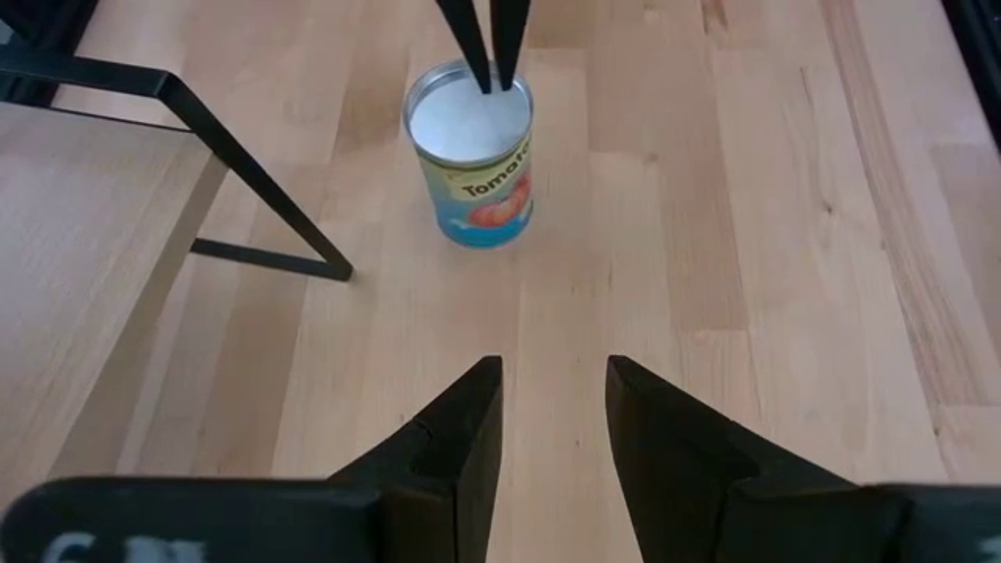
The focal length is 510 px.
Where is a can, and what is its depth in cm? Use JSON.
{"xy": [466, 124], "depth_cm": 25.5}
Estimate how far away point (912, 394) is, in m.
0.289
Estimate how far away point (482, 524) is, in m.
0.079
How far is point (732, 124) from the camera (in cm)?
36.6
